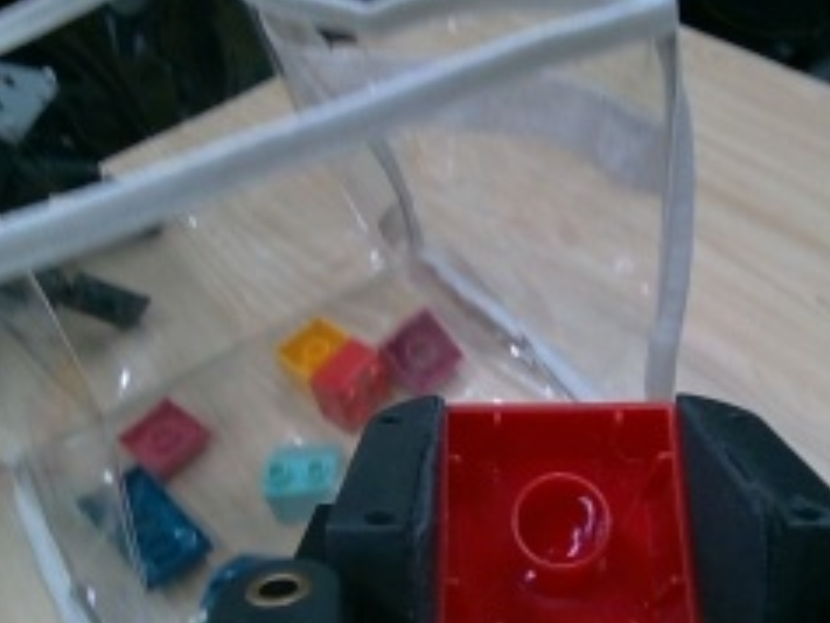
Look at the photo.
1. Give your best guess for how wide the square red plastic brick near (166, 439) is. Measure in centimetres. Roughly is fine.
3cm
